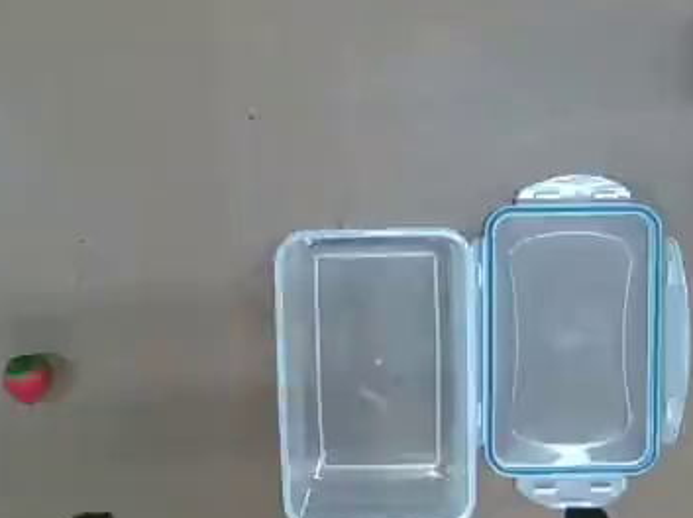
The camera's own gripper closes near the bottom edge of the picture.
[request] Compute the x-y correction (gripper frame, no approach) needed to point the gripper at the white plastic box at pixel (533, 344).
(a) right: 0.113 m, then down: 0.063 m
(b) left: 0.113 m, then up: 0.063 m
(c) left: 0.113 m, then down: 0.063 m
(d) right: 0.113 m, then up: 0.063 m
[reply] a
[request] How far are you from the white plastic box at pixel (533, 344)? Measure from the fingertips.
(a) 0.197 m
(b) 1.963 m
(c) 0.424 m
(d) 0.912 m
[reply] c
